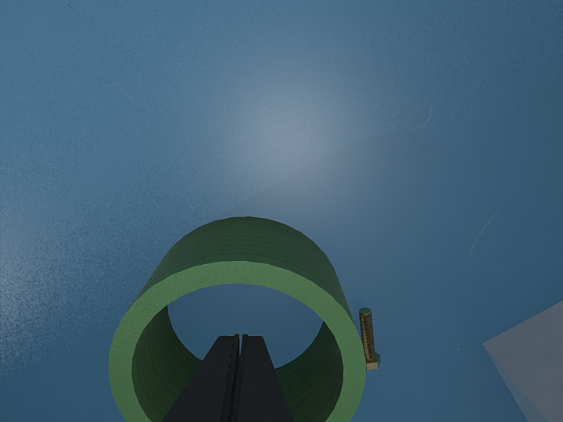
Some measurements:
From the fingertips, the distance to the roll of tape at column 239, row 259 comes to 2.9 cm.
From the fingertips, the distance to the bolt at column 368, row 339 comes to 7.9 cm.
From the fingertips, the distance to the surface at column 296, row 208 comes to 6.6 cm.
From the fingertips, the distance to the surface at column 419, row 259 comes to 9.6 cm.
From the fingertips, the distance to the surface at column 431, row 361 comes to 11.7 cm.
